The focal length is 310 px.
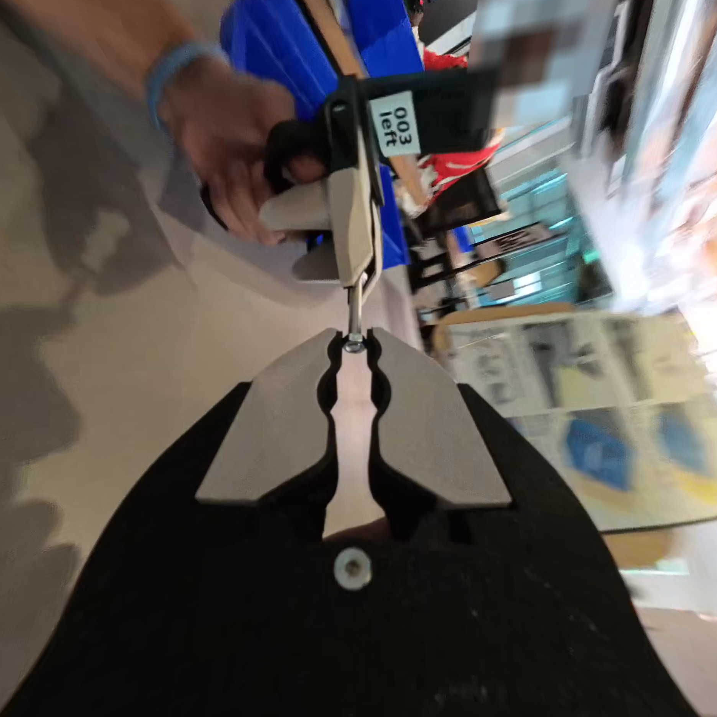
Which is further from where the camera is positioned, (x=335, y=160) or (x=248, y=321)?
(x=248, y=321)

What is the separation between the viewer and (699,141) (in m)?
2.79

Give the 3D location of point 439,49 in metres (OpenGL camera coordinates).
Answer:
(0.885, 3.396, -3.355)

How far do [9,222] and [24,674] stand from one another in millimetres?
216

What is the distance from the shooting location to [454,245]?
9.263ft

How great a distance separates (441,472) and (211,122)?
0.827ft

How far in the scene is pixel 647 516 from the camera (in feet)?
1.21

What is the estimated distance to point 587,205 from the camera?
494.4 cm

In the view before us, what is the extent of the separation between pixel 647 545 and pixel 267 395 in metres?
0.49

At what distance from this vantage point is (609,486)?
379 mm

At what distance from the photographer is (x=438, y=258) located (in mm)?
3078

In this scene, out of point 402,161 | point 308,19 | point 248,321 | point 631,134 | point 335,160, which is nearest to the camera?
point 335,160

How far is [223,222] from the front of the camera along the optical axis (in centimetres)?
22.2

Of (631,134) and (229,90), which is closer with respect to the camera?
(229,90)

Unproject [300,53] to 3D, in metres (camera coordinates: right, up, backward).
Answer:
(-0.073, 0.387, -0.386)

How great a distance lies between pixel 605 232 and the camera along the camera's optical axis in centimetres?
472.2

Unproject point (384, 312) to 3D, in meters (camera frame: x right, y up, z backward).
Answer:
(0.052, 0.095, -0.631)

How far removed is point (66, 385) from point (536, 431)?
0.46 meters

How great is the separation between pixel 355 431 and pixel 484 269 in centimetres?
274.2

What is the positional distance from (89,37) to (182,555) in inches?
11.39

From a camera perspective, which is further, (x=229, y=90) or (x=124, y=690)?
(x=229, y=90)

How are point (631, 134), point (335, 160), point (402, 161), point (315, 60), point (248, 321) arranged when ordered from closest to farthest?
1. point (335, 160)
2. point (248, 321)
3. point (315, 60)
4. point (402, 161)
5. point (631, 134)

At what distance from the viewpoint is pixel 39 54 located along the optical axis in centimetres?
19.7
